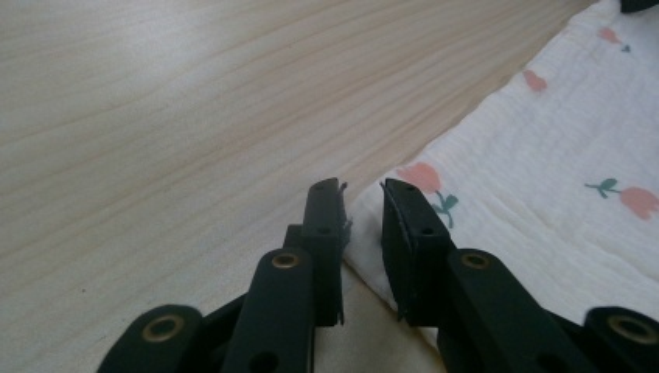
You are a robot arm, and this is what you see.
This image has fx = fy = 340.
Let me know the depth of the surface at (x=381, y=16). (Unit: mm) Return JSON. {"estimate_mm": 181}
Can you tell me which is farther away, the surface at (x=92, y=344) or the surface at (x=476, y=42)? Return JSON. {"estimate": "surface at (x=476, y=42)"}
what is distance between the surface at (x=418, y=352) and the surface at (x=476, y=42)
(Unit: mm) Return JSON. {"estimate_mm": 165}
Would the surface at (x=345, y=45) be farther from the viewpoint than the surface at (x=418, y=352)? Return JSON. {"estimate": true}
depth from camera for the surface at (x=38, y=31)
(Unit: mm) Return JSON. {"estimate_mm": 131}
